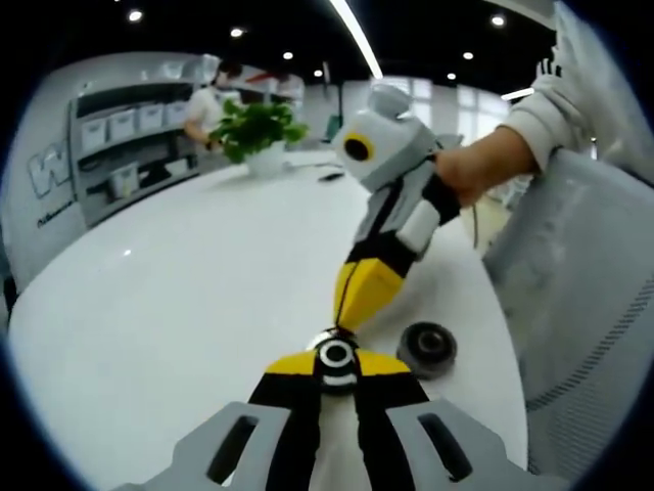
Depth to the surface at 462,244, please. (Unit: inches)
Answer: around 10.8 in
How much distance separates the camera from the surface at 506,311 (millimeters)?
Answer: around 181 mm
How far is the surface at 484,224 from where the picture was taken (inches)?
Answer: around 82.5 in
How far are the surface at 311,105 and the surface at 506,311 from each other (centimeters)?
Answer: around 550.7 cm
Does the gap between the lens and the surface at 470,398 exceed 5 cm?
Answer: yes
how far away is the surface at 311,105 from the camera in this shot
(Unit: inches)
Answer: around 171.4 in
